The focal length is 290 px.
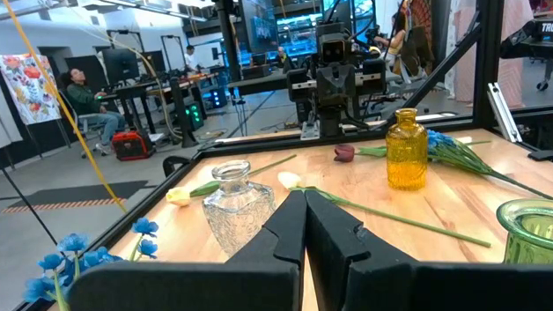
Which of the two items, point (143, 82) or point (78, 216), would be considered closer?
point (78, 216)

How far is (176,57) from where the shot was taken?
5.292 meters

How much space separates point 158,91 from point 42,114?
2.434m

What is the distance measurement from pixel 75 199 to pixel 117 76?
187.1 cm

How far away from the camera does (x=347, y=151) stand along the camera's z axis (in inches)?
24.37

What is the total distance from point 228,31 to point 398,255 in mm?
1415

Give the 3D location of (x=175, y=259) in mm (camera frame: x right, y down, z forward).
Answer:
(-140, 145, 394)

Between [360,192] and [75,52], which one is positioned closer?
[360,192]

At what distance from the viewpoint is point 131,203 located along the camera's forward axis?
2.701 m

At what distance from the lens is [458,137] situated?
655 millimetres

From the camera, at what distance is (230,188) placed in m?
0.319

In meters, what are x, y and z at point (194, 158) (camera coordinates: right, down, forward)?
(-0.220, 0.007, 0.766)

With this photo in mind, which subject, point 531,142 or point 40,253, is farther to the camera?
point 40,253

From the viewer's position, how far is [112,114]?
4.360m

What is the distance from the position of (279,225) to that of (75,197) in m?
3.685

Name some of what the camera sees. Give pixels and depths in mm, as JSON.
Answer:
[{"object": "seated person", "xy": [82, 94], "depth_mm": 4363}]

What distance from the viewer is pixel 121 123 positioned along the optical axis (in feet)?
14.550

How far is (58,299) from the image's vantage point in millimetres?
311
